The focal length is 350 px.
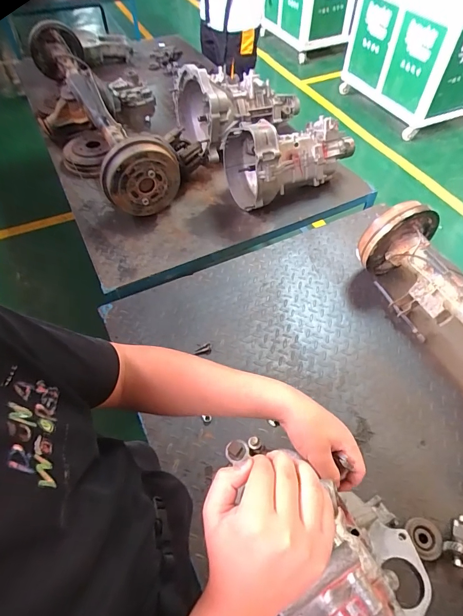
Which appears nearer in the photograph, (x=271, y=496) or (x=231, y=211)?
(x=271, y=496)

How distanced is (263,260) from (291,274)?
0.348ft

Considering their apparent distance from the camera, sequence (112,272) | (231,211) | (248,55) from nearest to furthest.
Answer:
1. (112,272)
2. (231,211)
3. (248,55)

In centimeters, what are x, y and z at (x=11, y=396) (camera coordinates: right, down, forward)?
(-19.0, 7.6, 30.7)

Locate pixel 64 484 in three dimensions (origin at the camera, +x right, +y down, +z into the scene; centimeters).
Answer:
(-15.0, 15.9, 31.9)

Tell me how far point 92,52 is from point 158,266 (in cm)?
168.1

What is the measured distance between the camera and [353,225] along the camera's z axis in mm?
1247

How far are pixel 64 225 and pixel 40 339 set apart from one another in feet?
6.567

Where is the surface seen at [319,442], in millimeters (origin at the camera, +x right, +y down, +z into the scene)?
(103, 159, 419)

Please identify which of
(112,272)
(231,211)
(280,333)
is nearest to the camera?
(280,333)

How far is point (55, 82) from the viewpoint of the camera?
5.961ft

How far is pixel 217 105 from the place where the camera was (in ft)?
4.244

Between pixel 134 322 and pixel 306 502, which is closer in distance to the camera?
pixel 306 502

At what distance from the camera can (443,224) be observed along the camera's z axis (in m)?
2.242

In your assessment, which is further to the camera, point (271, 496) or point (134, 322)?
point (134, 322)

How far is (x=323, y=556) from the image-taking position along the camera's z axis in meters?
0.275

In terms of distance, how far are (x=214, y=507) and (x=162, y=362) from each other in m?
0.201

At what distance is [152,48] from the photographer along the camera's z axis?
213.3 centimetres

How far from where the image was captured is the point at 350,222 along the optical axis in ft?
4.138

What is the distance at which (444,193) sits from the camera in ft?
8.088

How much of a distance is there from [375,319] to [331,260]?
0.244 m

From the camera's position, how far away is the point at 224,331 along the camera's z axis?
1.030 metres

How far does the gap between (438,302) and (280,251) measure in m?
0.490
